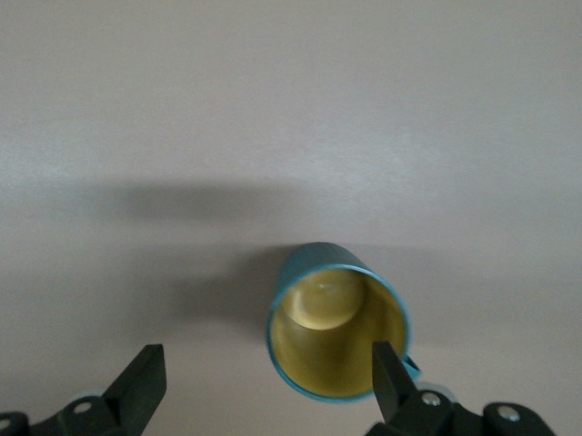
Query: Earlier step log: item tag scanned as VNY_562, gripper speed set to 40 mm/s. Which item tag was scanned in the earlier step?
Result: The scanned item tag was VNY_562.
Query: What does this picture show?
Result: It shows a view from a gripper camera, with two black fingers at the bottom edge and a tipped-over mug, blue outside and yellow inside, on a plain light surface.
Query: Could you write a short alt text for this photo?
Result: A blue mug with a yellow inside lies on its side on a pale surface near two black gripper fingers.
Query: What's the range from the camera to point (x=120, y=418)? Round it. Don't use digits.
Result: eleven centimetres
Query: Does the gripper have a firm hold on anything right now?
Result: No, its fingers are spread apart and it isn't gripping anything, though one finger overlaps the mug in view.
